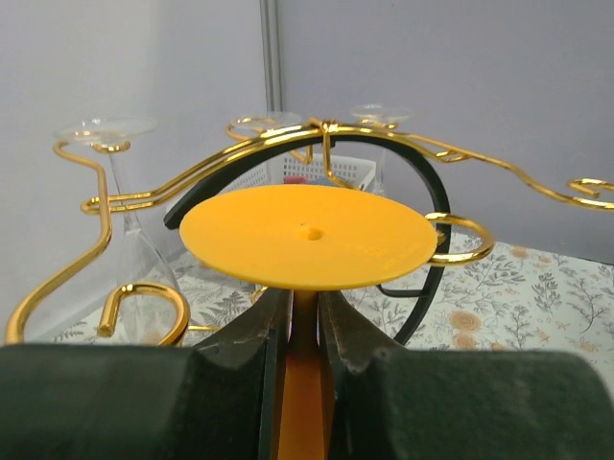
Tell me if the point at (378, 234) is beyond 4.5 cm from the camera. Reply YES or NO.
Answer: YES
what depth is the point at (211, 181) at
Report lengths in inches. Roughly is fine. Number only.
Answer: 8
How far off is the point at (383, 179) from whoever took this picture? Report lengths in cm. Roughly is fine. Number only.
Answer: 78
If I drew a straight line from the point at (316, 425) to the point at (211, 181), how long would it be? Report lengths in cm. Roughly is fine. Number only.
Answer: 14
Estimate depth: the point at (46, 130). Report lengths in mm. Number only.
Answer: 448
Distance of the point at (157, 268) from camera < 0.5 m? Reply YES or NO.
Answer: YES
